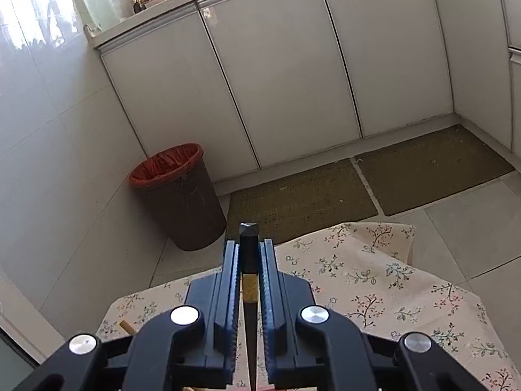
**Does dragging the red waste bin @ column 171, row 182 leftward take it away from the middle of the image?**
yes

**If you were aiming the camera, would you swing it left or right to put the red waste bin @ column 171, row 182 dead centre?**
left

